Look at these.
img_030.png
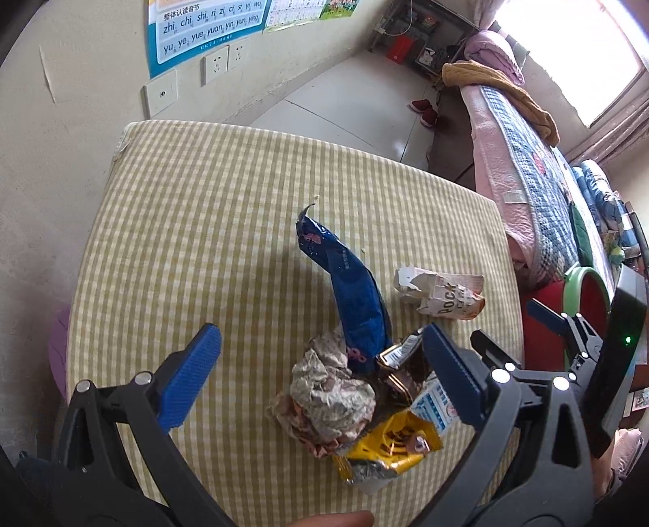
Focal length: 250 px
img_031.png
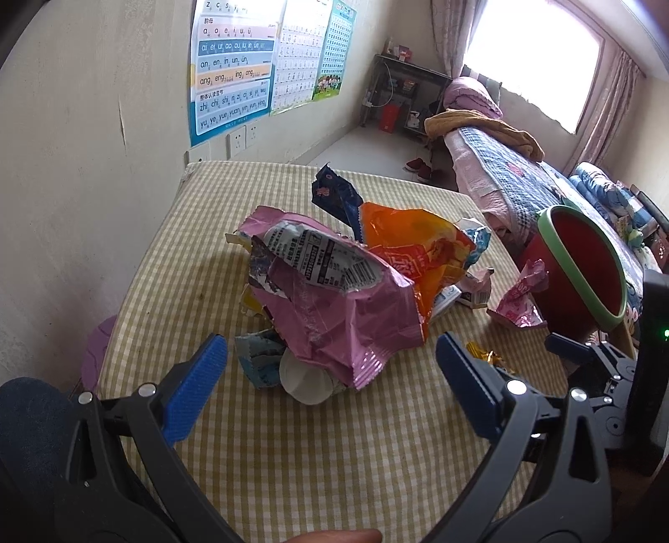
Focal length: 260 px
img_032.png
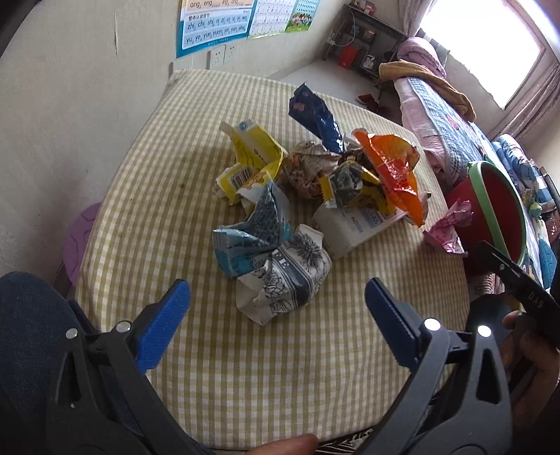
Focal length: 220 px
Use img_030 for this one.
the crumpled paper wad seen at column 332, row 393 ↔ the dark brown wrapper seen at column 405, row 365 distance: 6 cm
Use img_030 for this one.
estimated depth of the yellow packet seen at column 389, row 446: 12 cm
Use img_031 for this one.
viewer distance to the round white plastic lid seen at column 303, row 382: 15 cm
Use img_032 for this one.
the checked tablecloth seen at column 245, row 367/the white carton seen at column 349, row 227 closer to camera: The checked tablecloth
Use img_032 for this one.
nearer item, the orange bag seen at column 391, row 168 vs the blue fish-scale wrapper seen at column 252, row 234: The blue fish-scale wrapper
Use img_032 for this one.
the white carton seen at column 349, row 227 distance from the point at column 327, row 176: 5 cm
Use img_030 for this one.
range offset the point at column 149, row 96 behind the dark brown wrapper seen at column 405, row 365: 17 cm
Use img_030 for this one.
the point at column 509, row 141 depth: 48 cm
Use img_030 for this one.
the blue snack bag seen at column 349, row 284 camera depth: 16 cm
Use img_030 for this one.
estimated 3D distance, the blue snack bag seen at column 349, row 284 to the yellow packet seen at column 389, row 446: 11 cm
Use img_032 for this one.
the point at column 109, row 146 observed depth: 42 cm
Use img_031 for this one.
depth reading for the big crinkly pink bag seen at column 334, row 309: 14 cm
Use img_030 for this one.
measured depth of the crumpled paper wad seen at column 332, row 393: 12 cm
